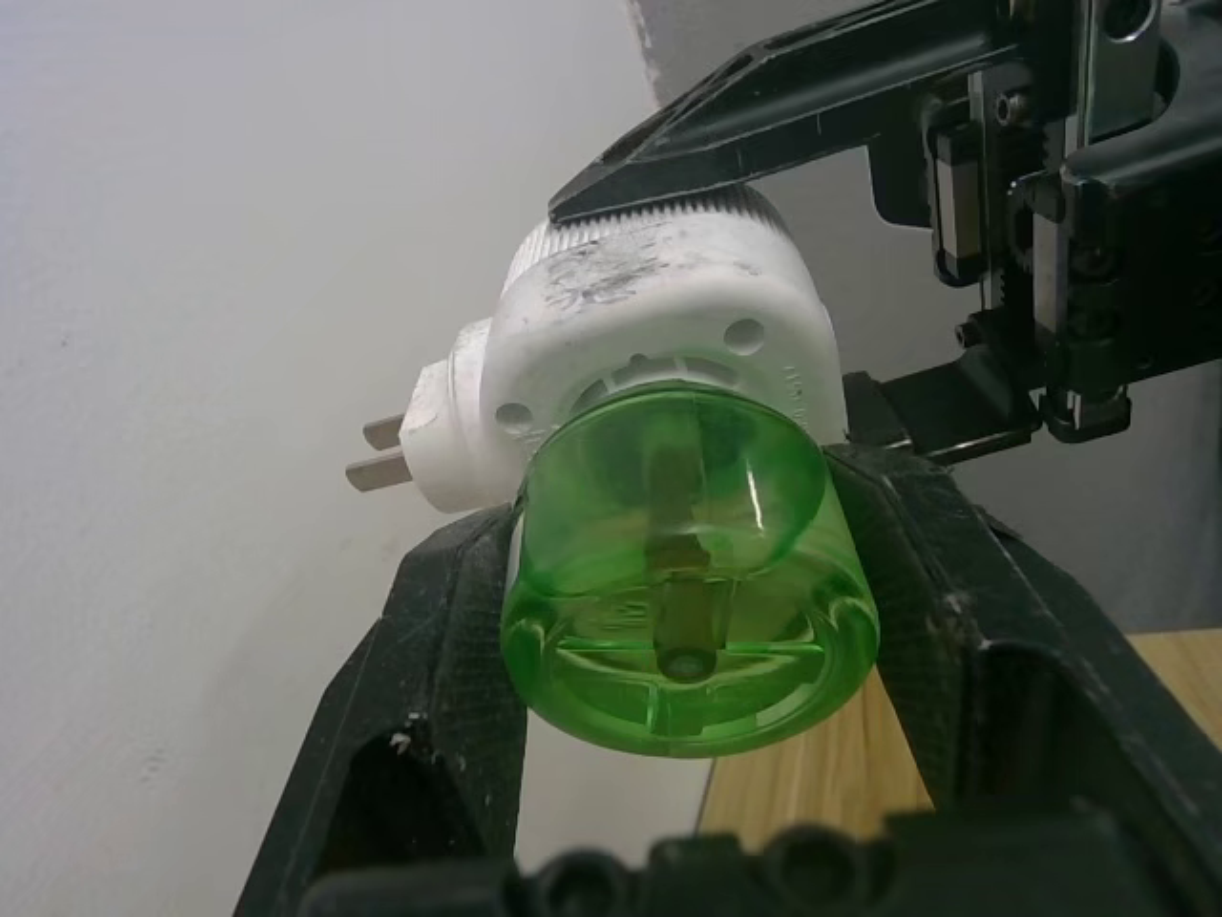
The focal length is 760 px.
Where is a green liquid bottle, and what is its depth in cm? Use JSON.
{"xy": [690, 619], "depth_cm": 8.0}
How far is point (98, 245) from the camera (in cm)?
23.1
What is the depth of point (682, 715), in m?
0.088
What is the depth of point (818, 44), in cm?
10.3
